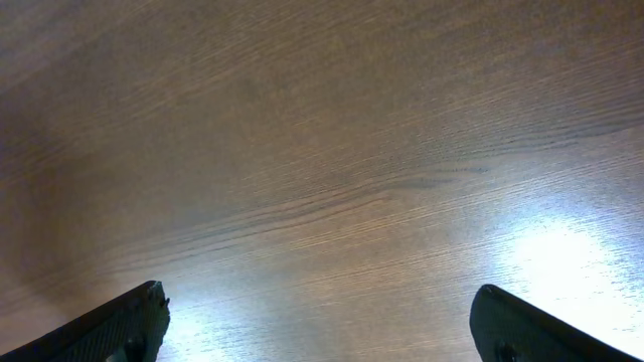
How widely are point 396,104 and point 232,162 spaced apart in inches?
7.32

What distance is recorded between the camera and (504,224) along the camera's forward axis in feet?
1.057

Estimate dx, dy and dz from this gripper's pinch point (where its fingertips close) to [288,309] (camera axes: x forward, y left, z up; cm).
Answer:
(30.3, 3.7, -12.3)

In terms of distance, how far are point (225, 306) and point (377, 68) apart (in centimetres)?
33.6

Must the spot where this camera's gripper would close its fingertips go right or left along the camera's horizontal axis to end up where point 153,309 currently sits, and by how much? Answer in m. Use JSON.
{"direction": "left", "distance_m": 0.045}

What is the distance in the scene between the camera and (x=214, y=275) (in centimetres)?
40.6

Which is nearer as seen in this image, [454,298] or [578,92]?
[578,92]

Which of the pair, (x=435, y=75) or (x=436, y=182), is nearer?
(x=435, y=75)

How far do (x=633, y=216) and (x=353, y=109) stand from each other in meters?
0.276

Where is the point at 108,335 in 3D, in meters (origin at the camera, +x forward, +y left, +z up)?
(0.069, 0.045, -0.033)

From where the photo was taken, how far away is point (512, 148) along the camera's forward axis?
304 mm

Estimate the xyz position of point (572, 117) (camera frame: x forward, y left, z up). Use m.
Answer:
(0.288, -0.225, 0.056)

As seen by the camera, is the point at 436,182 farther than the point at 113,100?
No

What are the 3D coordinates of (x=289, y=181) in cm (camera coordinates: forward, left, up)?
(35.6, 3.2, -0.2)

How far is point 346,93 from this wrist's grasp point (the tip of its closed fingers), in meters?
0.258

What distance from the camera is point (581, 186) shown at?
0.983ft

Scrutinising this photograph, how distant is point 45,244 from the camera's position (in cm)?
45.2

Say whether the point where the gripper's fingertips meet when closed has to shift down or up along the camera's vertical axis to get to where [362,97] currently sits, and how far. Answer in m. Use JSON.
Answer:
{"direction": "up", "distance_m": 0.116}

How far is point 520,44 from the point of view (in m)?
0.283

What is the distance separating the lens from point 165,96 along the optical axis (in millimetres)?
361

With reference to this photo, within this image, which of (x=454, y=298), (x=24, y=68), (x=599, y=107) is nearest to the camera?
(x=599, y=107)

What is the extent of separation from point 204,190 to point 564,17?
386 millimetres

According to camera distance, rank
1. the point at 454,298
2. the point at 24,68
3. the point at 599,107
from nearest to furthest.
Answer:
the point at 599,107
the point at 454,298
the point at 24,68

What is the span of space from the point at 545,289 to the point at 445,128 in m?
0.196

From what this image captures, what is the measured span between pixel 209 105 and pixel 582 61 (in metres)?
0.353

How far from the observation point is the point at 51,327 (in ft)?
1.609

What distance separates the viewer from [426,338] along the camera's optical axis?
0.370 m
